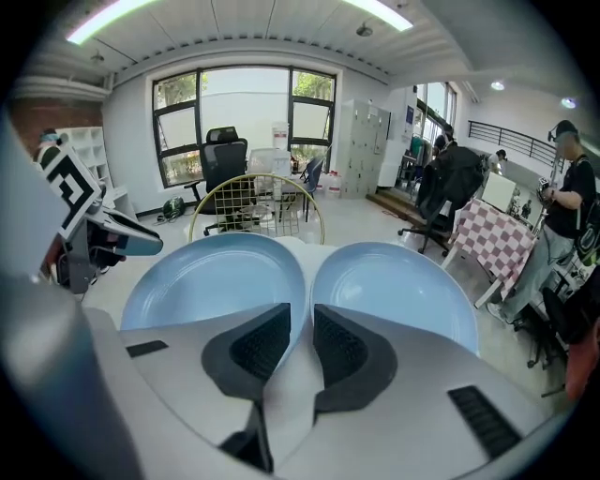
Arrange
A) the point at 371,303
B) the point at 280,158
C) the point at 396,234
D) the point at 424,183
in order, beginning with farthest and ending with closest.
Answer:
the point at 280,158
the point at 396,234
the point at 424,183
the point at 371,303

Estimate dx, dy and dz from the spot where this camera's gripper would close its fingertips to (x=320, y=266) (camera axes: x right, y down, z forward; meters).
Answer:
(0.032, -0.009, 0.087)

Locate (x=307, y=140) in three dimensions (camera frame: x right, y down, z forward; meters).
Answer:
(0.098, -1.925, 2.581)

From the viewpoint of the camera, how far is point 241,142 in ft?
4.154

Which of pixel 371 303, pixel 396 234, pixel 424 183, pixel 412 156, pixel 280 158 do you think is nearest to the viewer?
pixel 371 303

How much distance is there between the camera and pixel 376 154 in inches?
92.99

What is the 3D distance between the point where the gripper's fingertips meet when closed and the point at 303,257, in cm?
16.7

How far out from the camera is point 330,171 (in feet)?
9.700

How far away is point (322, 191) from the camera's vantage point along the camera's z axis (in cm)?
263.5

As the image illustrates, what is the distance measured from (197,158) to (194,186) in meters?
1.770

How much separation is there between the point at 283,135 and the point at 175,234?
211.1cm

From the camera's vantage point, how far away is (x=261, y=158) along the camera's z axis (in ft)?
5.799

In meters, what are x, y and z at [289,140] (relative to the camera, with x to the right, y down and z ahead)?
(-0.255, -1.862, 2.492)

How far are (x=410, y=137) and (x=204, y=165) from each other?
4.463 meters

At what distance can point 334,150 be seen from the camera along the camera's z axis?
2.643 metres

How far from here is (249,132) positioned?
2204mm

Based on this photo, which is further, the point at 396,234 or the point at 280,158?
the point at 280,158

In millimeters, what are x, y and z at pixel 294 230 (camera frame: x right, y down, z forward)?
(-87, -58, 1677)

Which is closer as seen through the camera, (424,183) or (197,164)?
(424,183)

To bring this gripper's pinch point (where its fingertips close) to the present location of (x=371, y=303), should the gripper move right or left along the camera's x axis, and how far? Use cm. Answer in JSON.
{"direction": "right", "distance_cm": 11.0}

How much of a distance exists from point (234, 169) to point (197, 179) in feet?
5.698

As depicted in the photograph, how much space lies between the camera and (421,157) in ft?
9.276

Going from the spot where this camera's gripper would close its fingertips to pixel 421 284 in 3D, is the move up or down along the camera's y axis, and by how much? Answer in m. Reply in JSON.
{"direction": "down", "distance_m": 0.031}

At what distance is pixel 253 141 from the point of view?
7.554 feet

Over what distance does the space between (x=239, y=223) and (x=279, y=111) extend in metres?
2.281

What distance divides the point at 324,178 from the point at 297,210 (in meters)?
0.918

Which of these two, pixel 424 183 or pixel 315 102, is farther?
pixel 315 102
